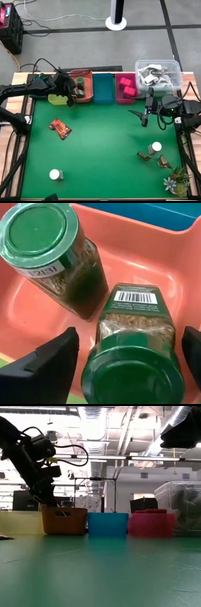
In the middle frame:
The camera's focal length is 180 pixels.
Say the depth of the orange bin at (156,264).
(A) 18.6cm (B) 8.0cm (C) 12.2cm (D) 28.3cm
A
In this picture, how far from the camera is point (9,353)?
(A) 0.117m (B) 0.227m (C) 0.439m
A
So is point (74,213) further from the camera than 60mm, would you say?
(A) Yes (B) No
A
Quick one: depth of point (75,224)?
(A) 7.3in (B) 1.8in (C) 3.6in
C
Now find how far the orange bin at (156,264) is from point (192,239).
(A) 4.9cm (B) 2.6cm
A
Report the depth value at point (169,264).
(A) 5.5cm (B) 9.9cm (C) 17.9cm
C
